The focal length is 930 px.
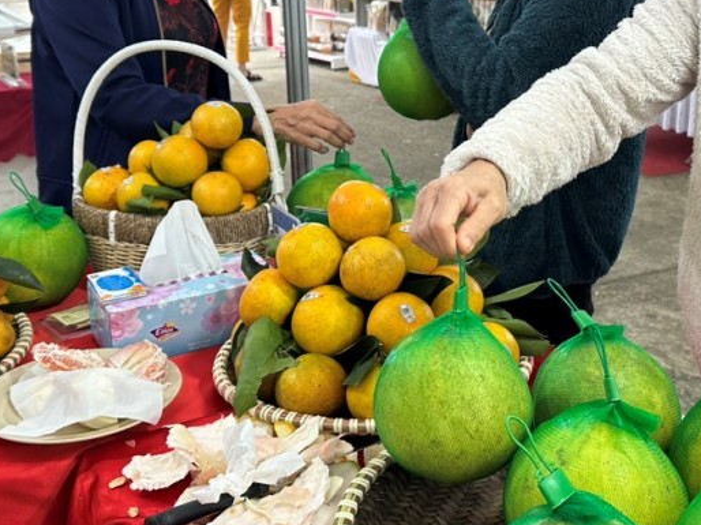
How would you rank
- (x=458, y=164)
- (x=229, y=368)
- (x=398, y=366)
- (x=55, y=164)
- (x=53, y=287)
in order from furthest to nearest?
(x=55, y=164), (x=53, y=287), (x=229, y=368), (x=458, y=164), (x=398, y=366)

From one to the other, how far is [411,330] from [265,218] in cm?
60

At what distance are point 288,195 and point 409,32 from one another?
1.38ft

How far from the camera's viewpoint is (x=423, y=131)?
296 inches

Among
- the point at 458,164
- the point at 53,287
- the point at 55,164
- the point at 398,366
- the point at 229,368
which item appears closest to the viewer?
the point at 398,366

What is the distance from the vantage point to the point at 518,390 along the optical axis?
92 centimetres

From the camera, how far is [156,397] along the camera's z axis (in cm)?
134

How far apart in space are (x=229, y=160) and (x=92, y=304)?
371 mm

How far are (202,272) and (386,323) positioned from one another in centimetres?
50

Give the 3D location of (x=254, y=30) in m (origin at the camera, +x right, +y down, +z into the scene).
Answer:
(-1.40, -3.39, 13.55)

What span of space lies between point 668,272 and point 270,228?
3351 mm

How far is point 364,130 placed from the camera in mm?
7621

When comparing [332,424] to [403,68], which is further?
[403,68]

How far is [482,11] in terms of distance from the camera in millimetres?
7992

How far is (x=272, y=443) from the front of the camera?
1.17 metres

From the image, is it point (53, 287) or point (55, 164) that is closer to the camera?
point (53, 287)

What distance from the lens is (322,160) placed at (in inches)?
224

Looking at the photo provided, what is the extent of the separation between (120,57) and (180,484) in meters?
0.86

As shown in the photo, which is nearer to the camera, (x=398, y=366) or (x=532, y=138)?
(x=398, y=366)

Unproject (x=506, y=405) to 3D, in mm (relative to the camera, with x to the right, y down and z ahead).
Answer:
(151, 137, 902)

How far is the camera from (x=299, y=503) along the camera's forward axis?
1.07m

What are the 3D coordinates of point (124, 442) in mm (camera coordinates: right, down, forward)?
(-309, 246, 1331)

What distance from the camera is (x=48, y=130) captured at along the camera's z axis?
2255 mm
